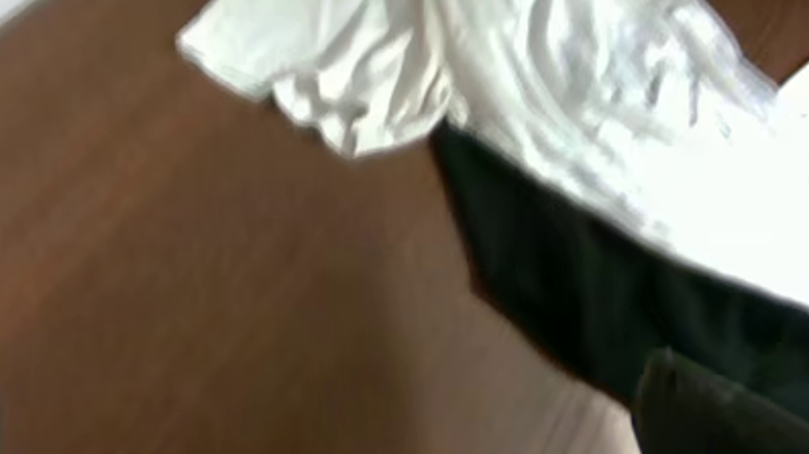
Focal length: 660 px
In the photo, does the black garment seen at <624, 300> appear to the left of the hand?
no
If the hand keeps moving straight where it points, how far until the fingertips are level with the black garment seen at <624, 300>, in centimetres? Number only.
22.6
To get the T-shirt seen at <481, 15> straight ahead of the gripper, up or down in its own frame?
down
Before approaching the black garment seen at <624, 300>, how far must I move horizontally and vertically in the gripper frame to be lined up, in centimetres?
right: 17.1, down: 16.3
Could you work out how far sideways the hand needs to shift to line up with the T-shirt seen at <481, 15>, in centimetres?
right: 10.9
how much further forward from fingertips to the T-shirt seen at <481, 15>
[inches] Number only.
14.7
